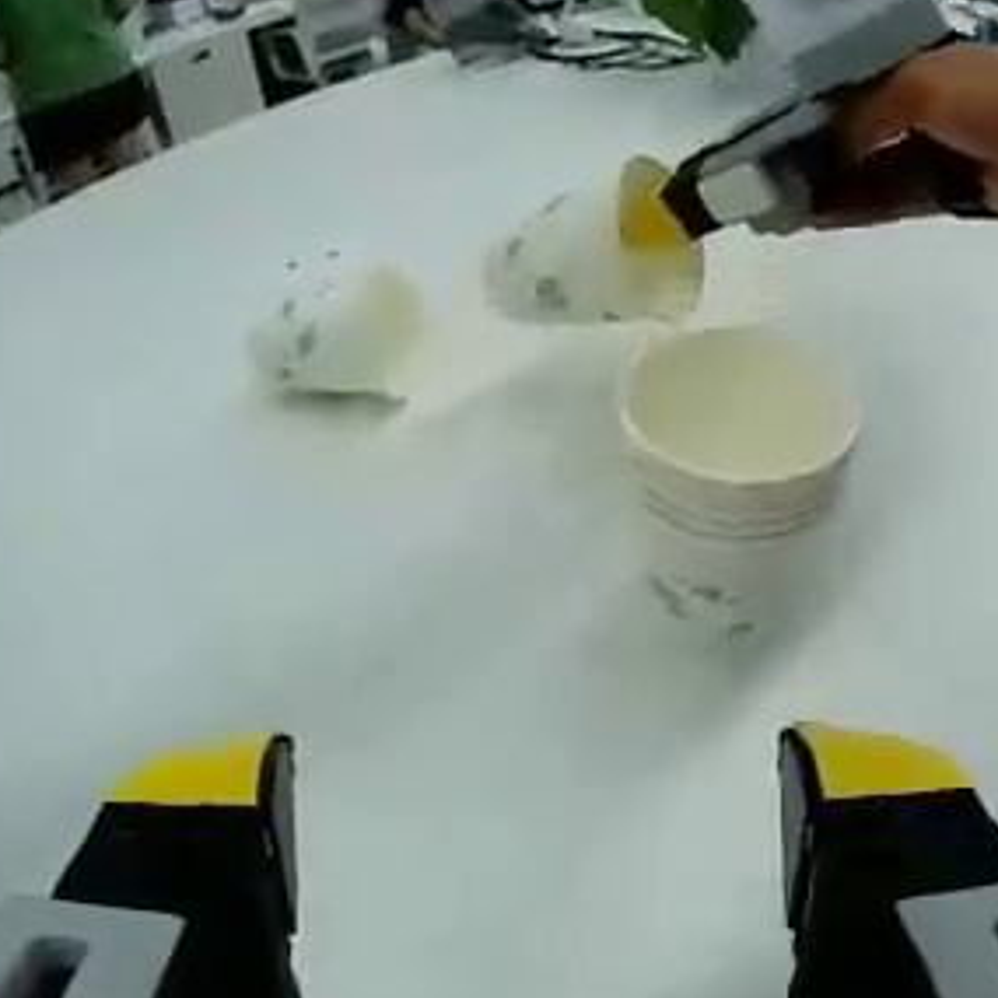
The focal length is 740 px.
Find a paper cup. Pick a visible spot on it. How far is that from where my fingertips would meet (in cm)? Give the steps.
Where the fingertips would meet: at (511, 685), depth ≈ 12.4 cm
Paper cup: at (341, 334), depth ≈ 38.7 cm
Forward = object depth - fingertip depth = 38.7 - 12.4 = 26.3 cm
Right of the fingertips ≈ -9.6 cm
Down from the fingertips ≈ -8.5 cm
Distance = √(forward² + right² + down²) = √(26.3² + (-9.6)² + (-8.5)²) = 29.3 cm
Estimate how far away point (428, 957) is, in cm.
18.6
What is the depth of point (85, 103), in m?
1.829
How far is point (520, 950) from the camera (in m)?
0.186
